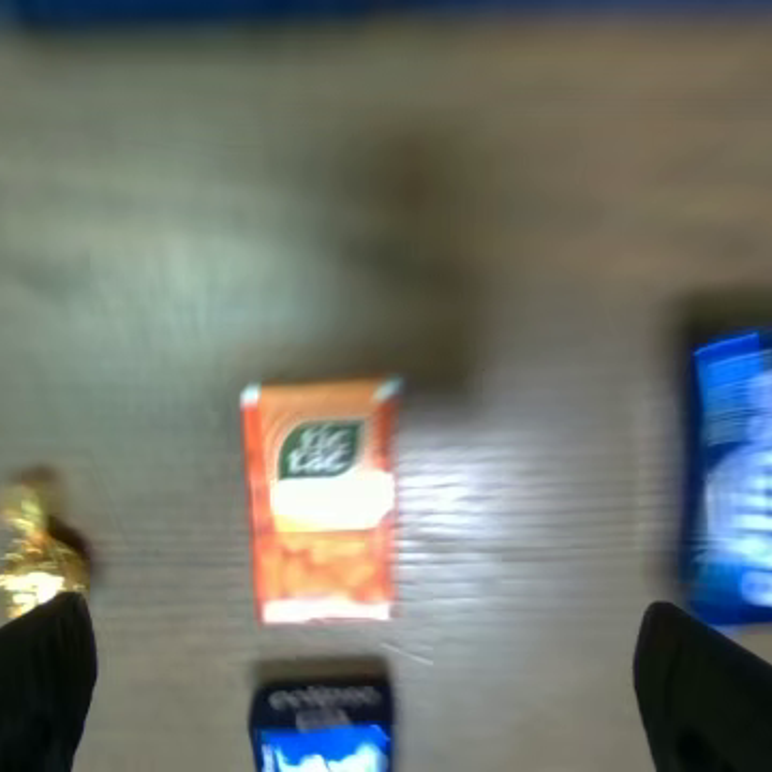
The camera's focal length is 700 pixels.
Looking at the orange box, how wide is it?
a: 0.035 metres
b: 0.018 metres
a: 0.035 metres
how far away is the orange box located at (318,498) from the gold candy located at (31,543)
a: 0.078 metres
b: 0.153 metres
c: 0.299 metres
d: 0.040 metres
a: 0.078 metres
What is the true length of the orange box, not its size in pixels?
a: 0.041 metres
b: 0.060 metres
b: 0.060 metres
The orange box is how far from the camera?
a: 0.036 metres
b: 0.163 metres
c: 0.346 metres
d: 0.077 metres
b: 0.163 metres
